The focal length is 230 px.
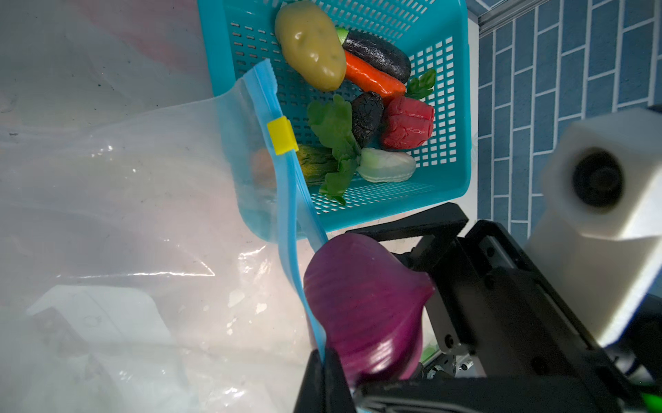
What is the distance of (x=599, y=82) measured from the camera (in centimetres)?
46.9

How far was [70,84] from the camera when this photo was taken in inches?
7.44

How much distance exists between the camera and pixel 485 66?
618 mm

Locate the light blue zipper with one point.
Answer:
[286,200]

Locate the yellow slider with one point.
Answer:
[282, 136]

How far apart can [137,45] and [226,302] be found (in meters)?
0.25

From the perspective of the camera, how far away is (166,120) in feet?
0.74

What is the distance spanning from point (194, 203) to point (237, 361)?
0.593 ft

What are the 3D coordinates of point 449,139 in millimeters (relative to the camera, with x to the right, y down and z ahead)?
(194, -121, 352)

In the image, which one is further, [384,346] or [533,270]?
[533,270]

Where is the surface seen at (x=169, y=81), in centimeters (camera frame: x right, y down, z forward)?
(-14.8, -13.1, 22.5)

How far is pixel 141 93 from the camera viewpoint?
0.701 ft

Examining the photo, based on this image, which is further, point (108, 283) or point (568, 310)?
point (108, 283)

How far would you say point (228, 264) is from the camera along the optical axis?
10.49 inches

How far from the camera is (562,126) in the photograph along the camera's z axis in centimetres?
51.9

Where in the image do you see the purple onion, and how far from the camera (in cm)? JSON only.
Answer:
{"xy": [365, 307], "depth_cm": 9.7}

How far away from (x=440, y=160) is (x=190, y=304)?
38.8 centimetres

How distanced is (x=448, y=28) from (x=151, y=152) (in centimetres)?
39.8

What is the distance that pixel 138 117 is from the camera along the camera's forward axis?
0.701 ft

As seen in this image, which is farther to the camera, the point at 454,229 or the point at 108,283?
the point at 108,283
